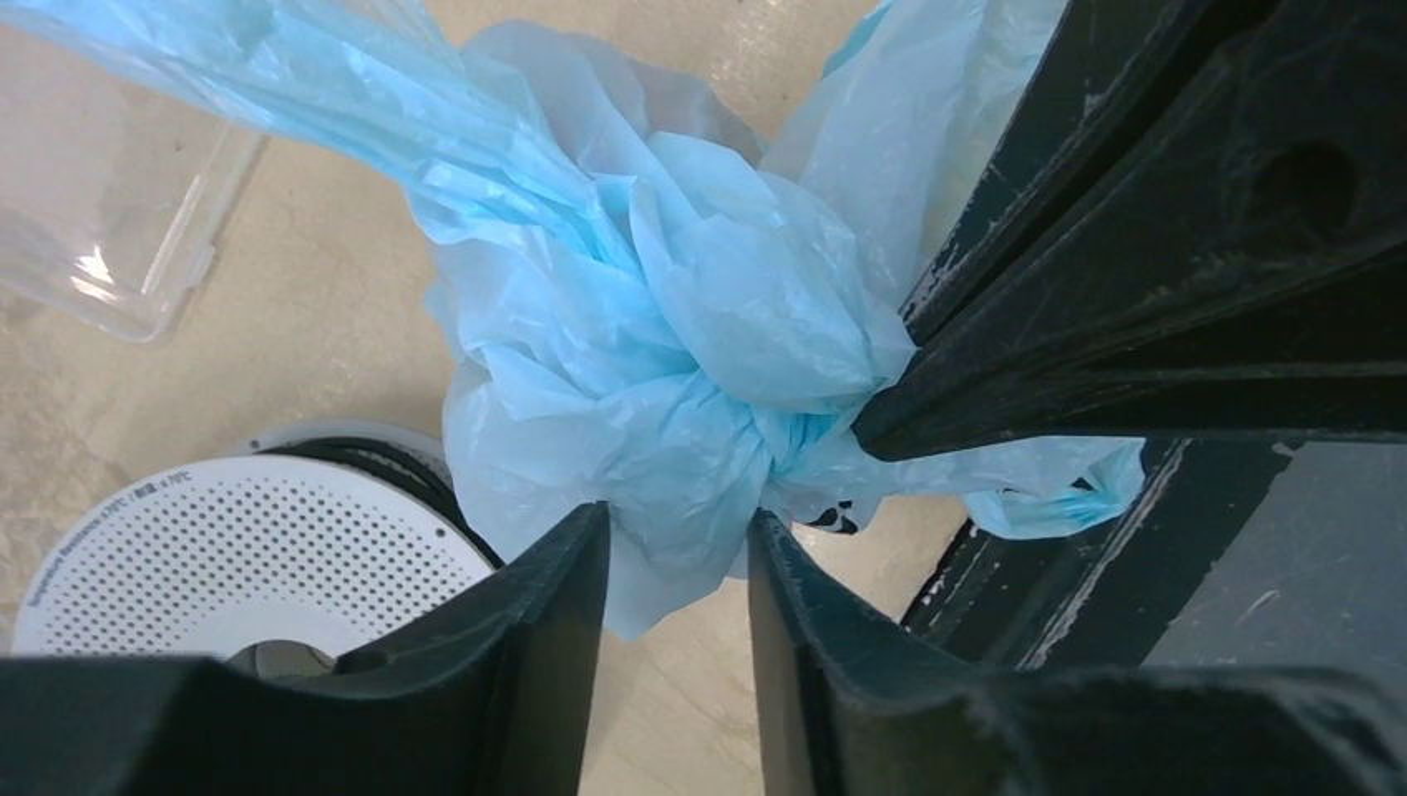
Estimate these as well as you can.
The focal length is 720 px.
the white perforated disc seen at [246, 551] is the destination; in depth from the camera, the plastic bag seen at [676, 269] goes farther
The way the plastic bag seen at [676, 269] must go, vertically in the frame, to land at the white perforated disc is down.
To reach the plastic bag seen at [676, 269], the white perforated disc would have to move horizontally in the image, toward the right.
